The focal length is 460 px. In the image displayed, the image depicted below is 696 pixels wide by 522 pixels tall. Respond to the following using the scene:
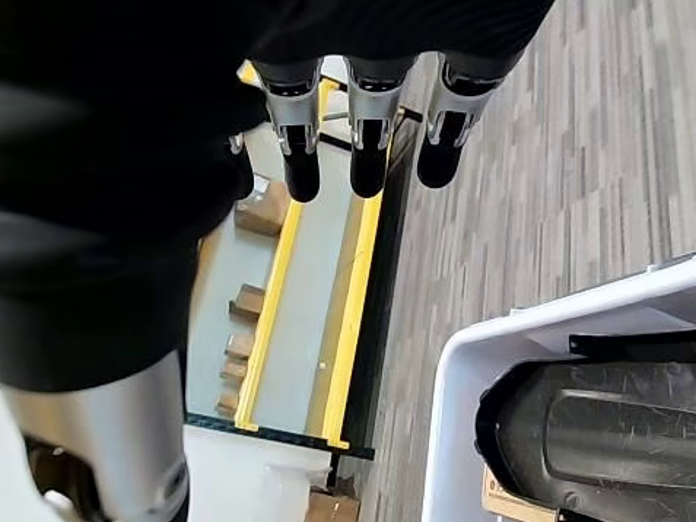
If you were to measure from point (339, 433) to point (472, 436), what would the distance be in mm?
1026

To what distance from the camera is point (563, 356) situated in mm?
392

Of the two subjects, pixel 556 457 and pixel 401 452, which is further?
pixel 401 452

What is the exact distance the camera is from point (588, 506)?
0.322m

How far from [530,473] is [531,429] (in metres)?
0.034

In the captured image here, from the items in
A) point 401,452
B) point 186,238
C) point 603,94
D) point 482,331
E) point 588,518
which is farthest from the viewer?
point 401,452

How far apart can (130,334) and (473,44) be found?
0.081 meters

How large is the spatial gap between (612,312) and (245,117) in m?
0.309

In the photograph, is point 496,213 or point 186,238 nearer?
point 186,238

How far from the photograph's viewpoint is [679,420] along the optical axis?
0.278 meters

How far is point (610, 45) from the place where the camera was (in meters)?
0.933

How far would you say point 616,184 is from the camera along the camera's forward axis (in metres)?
0.824

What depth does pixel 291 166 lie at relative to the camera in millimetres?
178

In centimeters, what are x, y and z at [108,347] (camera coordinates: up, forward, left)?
(-1.1, 6.1, 3.1)

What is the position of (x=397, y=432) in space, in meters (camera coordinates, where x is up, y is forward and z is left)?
(-0.494, 1.326, -0.144)

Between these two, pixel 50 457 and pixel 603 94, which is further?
pixel 603 94

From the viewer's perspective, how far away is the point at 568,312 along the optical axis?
33.0 cm

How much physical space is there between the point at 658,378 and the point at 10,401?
1.121ft

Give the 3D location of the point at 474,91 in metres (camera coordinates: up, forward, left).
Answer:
(0.047, 0.127, -0.035)

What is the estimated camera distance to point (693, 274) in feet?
0.800

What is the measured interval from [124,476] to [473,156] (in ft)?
4.515

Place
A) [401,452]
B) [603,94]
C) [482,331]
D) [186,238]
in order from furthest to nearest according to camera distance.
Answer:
1. [401,452]
2. [603,94]
3. [482,331]
4. [186,238]

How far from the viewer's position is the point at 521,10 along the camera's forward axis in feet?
0.268
